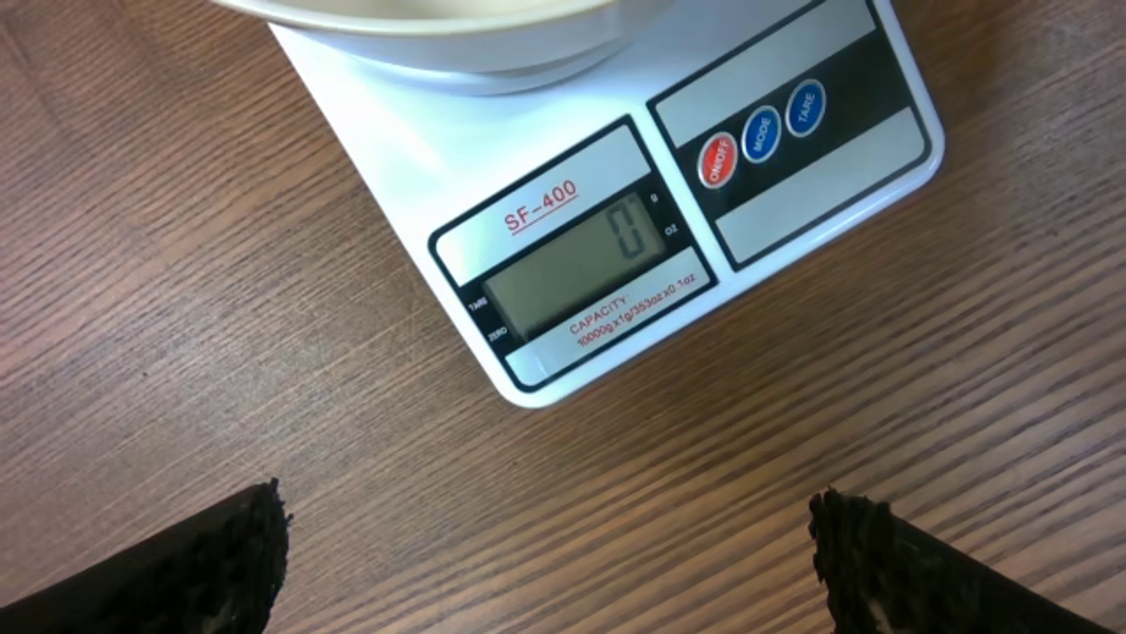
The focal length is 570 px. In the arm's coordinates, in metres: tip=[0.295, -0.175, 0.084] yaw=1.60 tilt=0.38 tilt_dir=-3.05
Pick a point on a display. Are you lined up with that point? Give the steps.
Display: pixel (611, 245)
Where the gripper would land: (570, 400)
Error right in the image ≈ 0.011 m
Error up in the image ≈ 0.050 m
Image right, in the arm's axes = (cos(yaw), sin(yaw)) = (cos(1.60), sin(1.60)) = (-0.029, 1.000)
Image up, in the arm's axes = (-sin(yaw), cos(yaw)) = (-1.000, -0.029)
Move = error right × image right + error up × image up = 0.011 × (-0.029, 1.000) + 0.050 × (-1.000, -0.029) = (-0.050, 0.010) m
New position = tip + move = (0.295, -0.175) + (-0.050, 0.010) = (0.245, -0.165) m
Length of the move = √((-0.050)² + 0.010²) = 0.051 m
Lined up (within 0.02 m)? 0.051 ≥ 0.02, so no
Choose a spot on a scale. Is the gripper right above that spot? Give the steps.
Scale: pixel (600, 199)
Where the gripper would land: (570, 400)
Error right in the image ≈ 0.009 m
Error up in the image ≈ 0.063 m
Image right, in the arm's axes = (cos(yaw), sin(yaw)) = (cos(1.60), sin(1.60)) = (-0.029, 1.000)
Image up, in the arm's axes = (-sin(yaw), cos(yaw)) = (-1.000, -0.029)
Move = error right × image right + error up × image up = 0.009 × (-0.029, 1.000) + 0.063 × (-1.000, -0.029) = (-0.063, 0.007) m
New position = tip + move = (0.295, -0.175) + (-0.063, 0.007) = (0.232, -0.168) m
Length of the move = √((-0.063)² + 0.007²) = 0.063 m
Lined up (within 0.02 m)? 0.063 ≥ 0.02, so no
